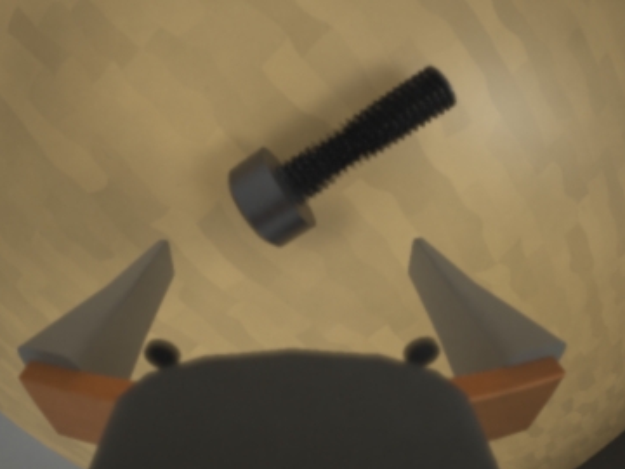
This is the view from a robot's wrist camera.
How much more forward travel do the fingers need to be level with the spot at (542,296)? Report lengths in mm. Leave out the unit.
25
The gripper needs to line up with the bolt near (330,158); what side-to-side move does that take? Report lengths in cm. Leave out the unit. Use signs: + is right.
+1.2
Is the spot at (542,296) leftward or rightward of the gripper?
right
